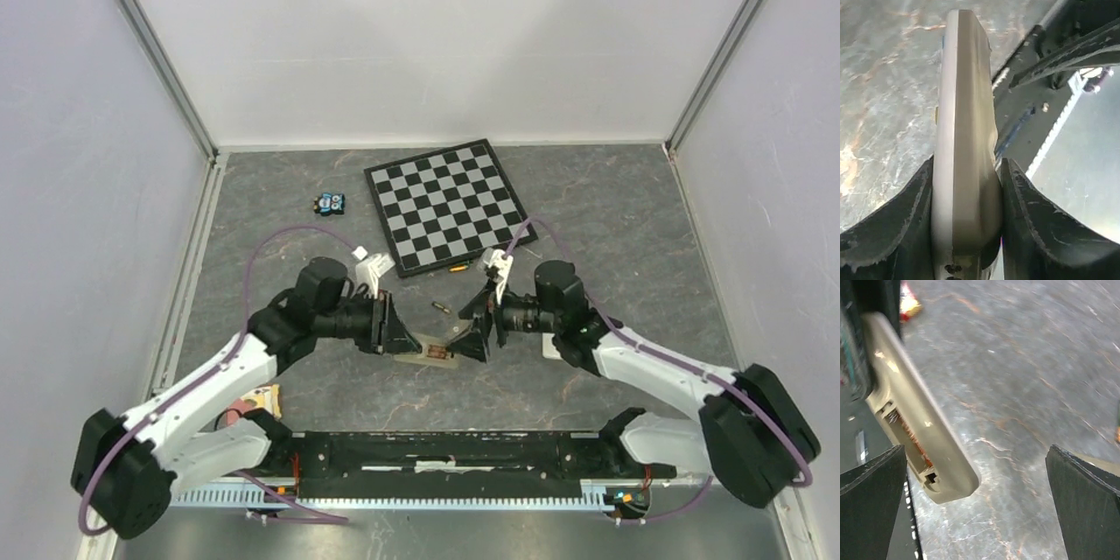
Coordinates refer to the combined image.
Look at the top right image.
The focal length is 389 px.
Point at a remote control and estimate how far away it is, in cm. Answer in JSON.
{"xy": [964, 78], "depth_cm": 14.9}
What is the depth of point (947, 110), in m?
0.14
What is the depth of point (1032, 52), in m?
0.43
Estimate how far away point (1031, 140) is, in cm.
44.3
